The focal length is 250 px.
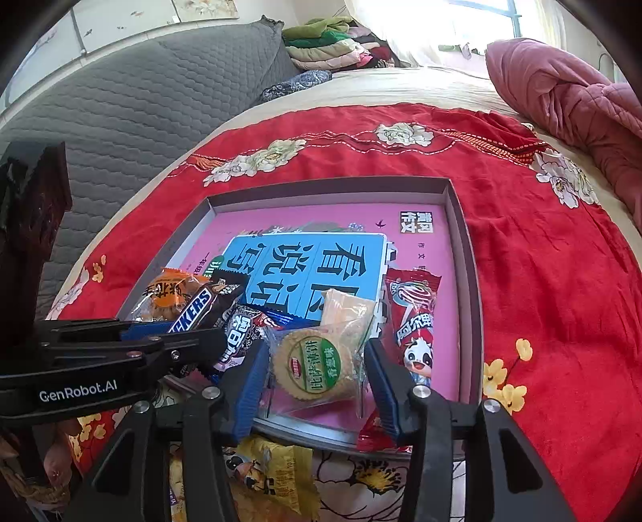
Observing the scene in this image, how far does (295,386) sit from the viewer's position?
0.103 m

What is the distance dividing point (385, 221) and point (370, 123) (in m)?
0.286

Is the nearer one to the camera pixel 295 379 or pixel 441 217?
pixel 295 379

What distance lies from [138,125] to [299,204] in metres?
0.747

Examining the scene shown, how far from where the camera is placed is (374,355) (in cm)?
10.1

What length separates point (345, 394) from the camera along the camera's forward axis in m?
0.104

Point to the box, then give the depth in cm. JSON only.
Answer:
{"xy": [468, 257], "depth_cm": 14.4}

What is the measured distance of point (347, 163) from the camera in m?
0.295

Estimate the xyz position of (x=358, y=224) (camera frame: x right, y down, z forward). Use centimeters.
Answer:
(3.8, -5.3, 22.7)

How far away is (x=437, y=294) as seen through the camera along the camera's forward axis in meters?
0.159

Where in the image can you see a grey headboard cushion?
(133, 105)

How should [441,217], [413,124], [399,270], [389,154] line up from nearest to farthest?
[399,270]
[441,217]
[389,154]
[413,124]

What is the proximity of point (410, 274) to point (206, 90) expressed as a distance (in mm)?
1103

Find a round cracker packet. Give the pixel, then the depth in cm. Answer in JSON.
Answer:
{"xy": [315, 372], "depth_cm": 10.1}

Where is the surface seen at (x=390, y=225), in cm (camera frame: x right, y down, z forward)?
(6.6, -5.0, 21.5)

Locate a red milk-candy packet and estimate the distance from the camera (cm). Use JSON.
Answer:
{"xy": [413, 321], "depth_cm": 12.8}

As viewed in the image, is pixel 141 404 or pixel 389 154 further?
pixel 389 154

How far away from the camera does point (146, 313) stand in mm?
168

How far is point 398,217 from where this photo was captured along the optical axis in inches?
8.67

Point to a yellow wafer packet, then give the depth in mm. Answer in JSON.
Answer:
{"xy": [345, 309], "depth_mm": 150}

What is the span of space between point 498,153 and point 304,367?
373 mm

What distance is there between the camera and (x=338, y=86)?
31.54 inches
